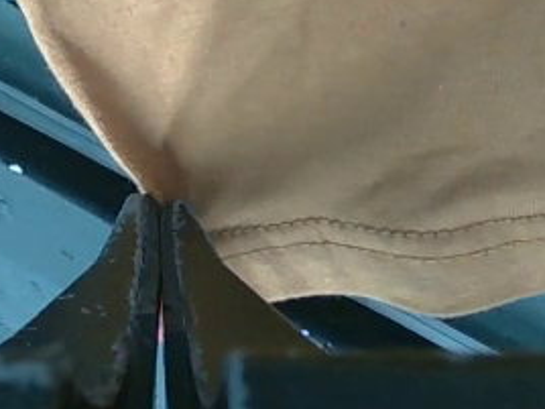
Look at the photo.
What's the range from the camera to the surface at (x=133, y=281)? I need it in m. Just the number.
0.101

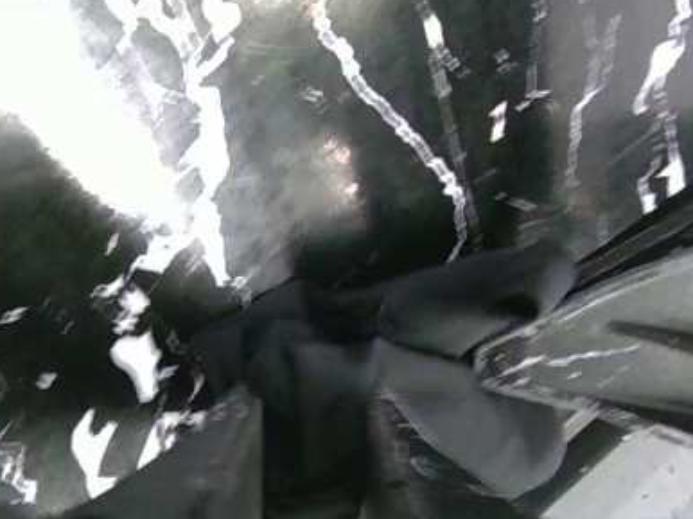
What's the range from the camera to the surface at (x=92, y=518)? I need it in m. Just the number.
0.073

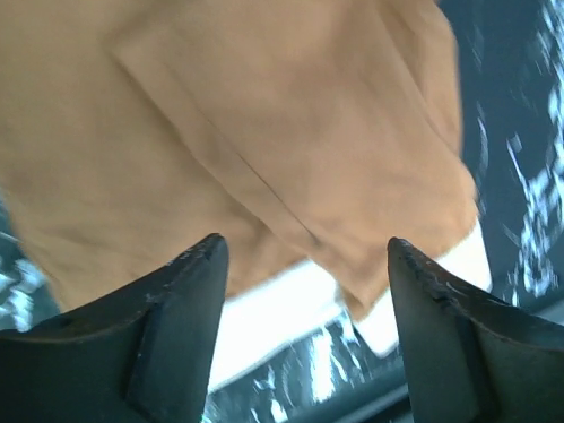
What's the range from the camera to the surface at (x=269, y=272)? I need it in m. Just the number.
0.211

